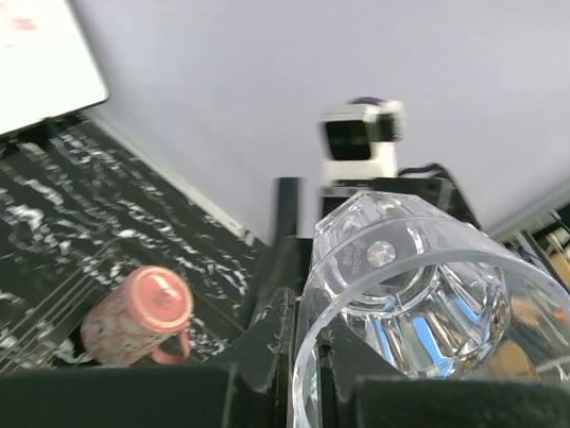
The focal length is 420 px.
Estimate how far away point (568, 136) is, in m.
0.769
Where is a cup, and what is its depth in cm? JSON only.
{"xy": [150, 306], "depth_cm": 46.4}
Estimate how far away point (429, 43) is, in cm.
70.5
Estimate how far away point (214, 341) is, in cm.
67.9
